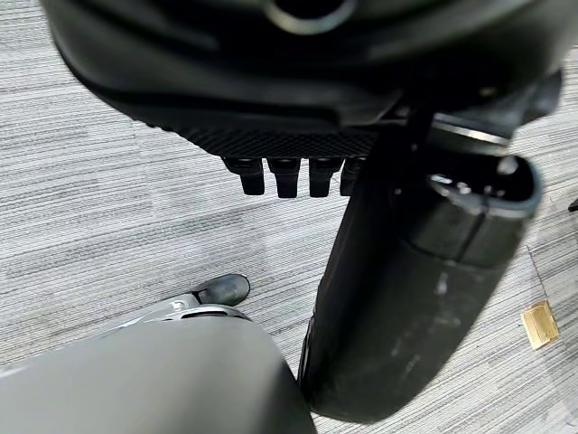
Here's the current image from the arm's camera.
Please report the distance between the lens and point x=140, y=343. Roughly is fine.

108 mm.

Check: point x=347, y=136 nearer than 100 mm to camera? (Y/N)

Y.

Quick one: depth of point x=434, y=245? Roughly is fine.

50 mm.

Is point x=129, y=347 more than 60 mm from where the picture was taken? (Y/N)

Y.

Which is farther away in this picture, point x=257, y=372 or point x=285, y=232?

Point x=285, y=232.

